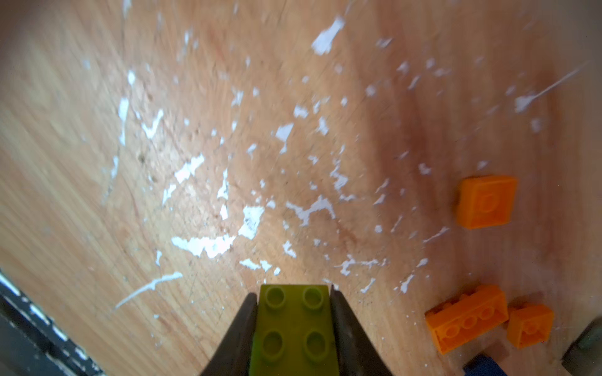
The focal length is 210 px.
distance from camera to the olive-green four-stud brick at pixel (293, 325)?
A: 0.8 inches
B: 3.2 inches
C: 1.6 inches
B: 3.2 inches
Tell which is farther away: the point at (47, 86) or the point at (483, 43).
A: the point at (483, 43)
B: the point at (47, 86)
A: the point at (483, 43)
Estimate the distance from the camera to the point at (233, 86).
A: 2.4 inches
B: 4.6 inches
B: 4.6 inches
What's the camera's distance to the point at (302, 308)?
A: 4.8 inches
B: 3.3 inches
B: 3.3 inches
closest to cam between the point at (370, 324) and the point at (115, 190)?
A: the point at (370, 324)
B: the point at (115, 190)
B: the point at (115, 190)
